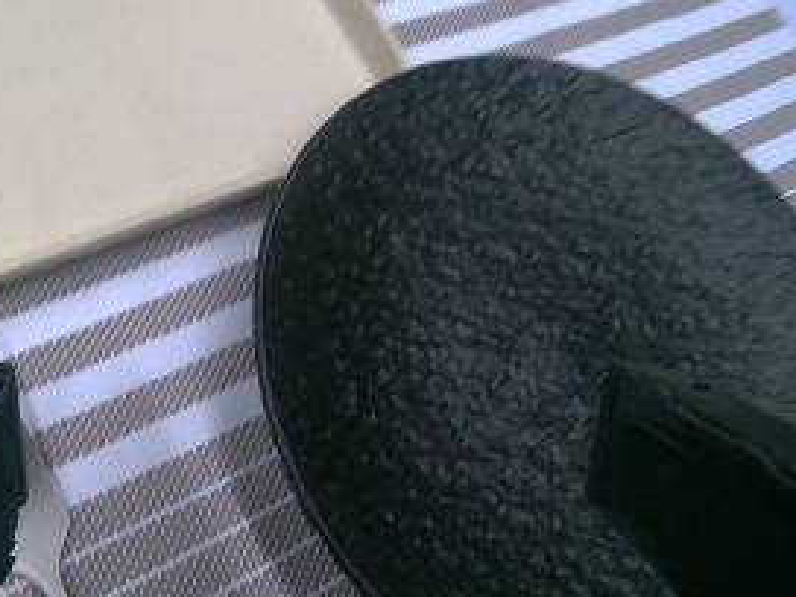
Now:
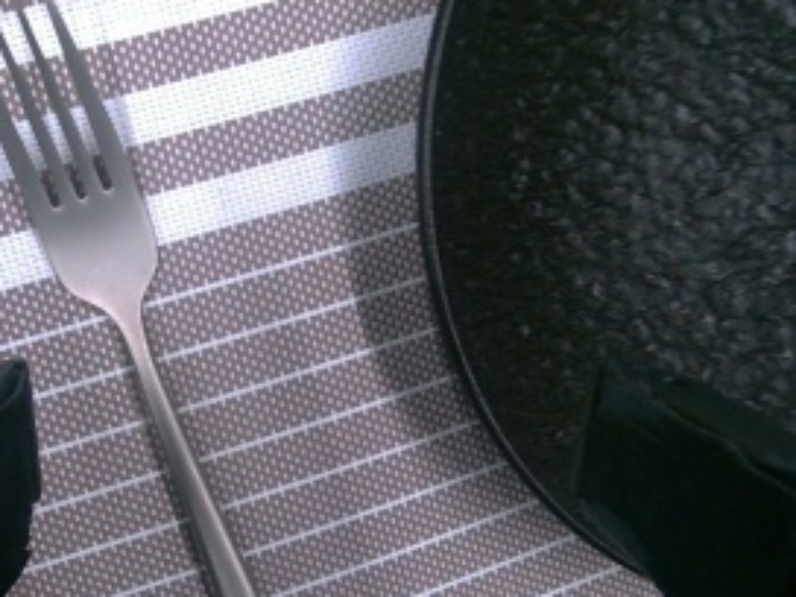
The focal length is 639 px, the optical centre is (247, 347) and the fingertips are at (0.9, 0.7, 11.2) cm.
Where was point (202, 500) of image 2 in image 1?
out of view
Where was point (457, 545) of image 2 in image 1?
out of view
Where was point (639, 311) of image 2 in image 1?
[482, 482]
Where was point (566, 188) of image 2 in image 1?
[390, 398]
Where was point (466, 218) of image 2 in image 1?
[314, 436]
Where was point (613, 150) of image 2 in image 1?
[418, 363]
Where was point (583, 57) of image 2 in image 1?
[373, 304]
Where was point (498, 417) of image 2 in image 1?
out of view
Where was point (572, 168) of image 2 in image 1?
[390, 382]
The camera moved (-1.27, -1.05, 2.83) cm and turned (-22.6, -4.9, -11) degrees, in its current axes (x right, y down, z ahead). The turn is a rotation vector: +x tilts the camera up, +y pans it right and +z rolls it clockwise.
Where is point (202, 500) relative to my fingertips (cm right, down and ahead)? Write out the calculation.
Same point in image 1: out of view, so can't triangulate
Depth ~ 14.8 cm
Right of the camera = (x - centre x) * depth / focal length = (202 - 247) * 14.8 / 639 = -1.0 cm
Down from the camera = (y - centre y) * depth / focal length = (500 - 347) * 14.8 / 639 = 3.5 cm
Offset = (right, down, depth) - fingertips = (-1.0, 3.5, 14.8) - (0.9, 0.7, 11.2) = (-1.9, 2.8, 3.6) cm
Is that point where the fingertips would close? no
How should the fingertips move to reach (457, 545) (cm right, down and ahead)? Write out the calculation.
Same point in image 1: out of view, so can't triangulate
Depth ~ 16.1 cm
Right of the camera = (x - centre x) * depth / focal length = (457 - 247) * 16.1 / 639 = 5.3 cm
Down from the camera = (y - centre y) * depth / focal length = (545 - 347) * 16.1 / 639 = 5.0 cm
Offset = (right, down, depth) - fingertips = (5.3, 5.0, 16.1) - (0.9, 0.7, 11.2) = (4.4, 4.3, 4.9) cm
Is that point where the fingertips would close? no
